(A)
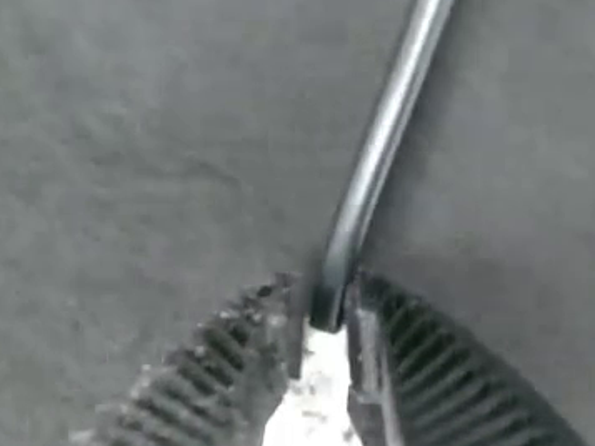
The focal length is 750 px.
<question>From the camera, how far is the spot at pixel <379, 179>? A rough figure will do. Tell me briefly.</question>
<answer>That's 12cm.</answer>
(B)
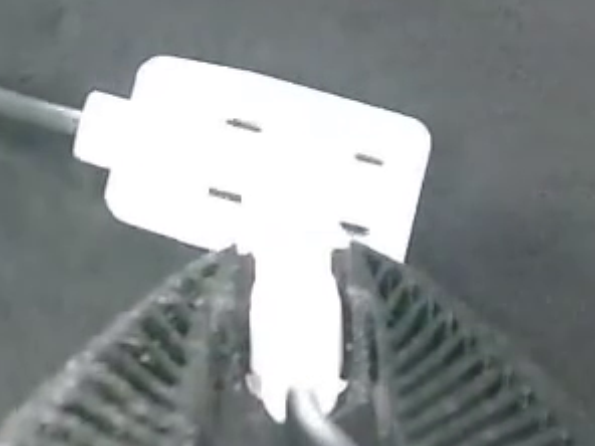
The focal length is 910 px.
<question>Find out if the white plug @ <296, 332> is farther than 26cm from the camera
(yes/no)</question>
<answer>No.</answer>
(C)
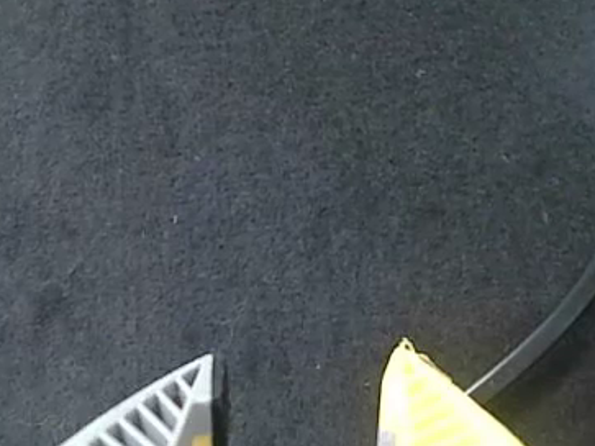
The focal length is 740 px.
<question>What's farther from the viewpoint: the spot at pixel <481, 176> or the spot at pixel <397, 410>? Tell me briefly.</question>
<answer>The spot at pixel <481, 176> is the more distant one.</answer>
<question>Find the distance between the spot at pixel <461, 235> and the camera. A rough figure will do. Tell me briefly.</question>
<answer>18cm, roughly.</answer>
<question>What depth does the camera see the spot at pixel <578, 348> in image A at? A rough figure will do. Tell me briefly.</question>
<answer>Somewhere near 14cm.</answer>
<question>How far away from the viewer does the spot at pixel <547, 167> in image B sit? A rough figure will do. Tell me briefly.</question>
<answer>18cm, roughly.</answer>
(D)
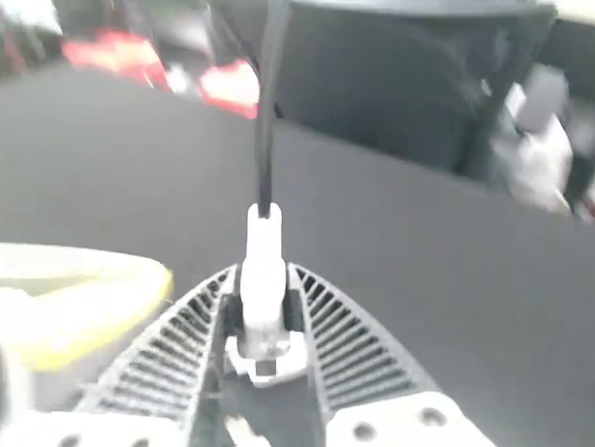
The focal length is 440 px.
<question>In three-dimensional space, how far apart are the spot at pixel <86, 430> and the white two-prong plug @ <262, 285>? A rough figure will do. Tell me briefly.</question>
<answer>Approximately 6cm.</answer>
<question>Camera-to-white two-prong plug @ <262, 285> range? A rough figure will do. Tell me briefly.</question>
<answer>Somewhere near 12cm.</answer>
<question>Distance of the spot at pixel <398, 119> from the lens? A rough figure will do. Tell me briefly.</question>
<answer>59cm.</answer>
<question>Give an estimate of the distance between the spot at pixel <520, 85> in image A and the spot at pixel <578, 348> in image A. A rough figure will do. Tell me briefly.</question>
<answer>My estimate is 5cm.</answer>
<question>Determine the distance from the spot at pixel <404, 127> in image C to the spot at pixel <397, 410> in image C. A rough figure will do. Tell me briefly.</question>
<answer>Around 9cm, point to point.</answer>
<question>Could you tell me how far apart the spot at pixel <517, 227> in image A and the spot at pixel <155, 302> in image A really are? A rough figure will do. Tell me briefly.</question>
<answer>Straight line: 6cm.</answer>
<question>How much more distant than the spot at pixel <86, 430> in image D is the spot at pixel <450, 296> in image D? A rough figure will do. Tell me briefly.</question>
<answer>Roughly 26cm farther from the camera.</answer>
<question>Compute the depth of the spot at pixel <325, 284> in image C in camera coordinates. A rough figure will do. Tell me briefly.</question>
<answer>Approximately 18cm.</answer>
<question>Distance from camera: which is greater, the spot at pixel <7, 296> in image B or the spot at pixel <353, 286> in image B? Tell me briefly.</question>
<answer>Probably the spot at pixel <7, 296> in image B.</answer>
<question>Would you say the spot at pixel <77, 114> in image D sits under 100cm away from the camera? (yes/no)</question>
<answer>Yes.</answer>
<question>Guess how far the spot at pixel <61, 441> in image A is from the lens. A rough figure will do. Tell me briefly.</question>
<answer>Somewhere near 15cm.</answer>
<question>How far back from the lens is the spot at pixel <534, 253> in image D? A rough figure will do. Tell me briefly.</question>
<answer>That's 37cm.</answer>
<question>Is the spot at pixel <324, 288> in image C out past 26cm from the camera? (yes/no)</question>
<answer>No.</answer>
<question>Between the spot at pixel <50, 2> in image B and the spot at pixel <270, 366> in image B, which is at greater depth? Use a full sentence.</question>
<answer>It would be the spot at pixel <50, 2> in image B.</answer>
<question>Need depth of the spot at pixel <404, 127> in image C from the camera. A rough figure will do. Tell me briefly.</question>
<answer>It's about 19cm away.</answer>
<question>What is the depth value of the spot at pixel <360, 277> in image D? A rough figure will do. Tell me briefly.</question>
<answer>I'd estimate 35cm.</answer>
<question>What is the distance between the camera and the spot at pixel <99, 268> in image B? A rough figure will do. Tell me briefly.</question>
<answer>Somewhere near 17cm.</answer>
